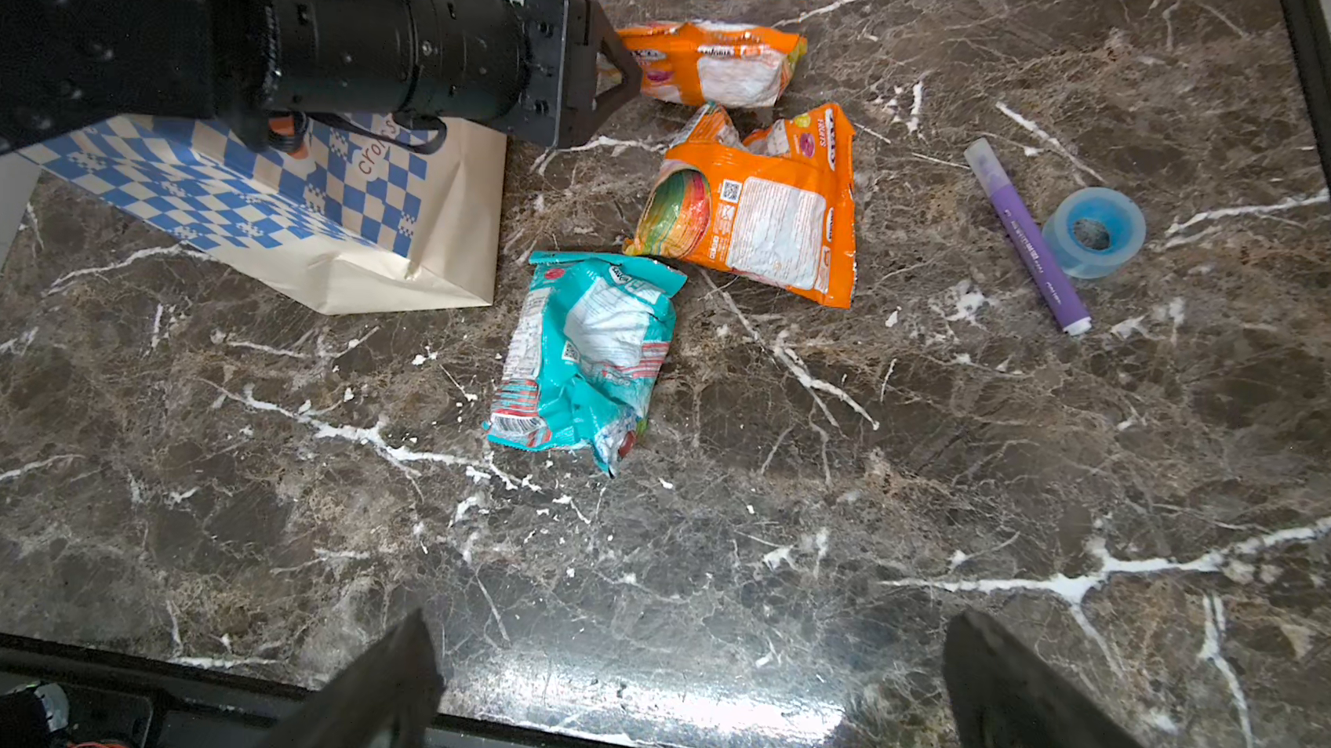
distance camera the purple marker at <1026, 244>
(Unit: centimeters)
33.3 centimeters
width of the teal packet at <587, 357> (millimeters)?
105 millimeters
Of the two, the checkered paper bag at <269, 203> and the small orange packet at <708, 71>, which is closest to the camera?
the checkered paper bag
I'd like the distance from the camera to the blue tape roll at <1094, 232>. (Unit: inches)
13.0 inches
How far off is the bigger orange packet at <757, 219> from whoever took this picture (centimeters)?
33.6 centimeters
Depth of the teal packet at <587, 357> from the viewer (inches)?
13.2 inches
